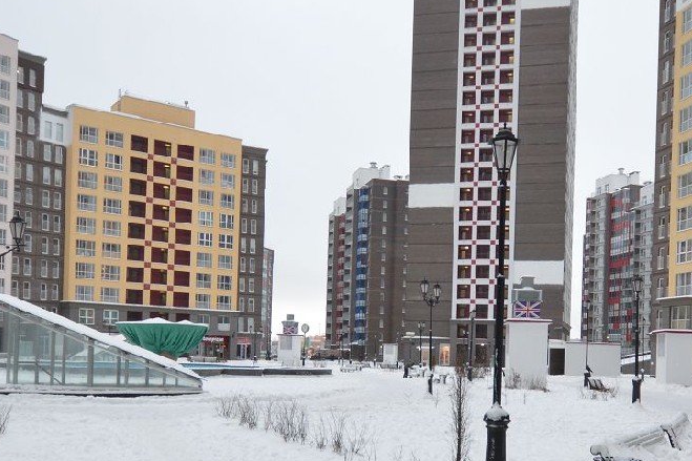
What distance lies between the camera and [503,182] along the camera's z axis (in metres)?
11.6

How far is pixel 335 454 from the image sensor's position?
12839 mm

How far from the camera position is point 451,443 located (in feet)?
48.4

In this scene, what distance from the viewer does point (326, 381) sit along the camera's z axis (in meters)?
44.5

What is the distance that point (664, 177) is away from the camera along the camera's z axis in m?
65.9
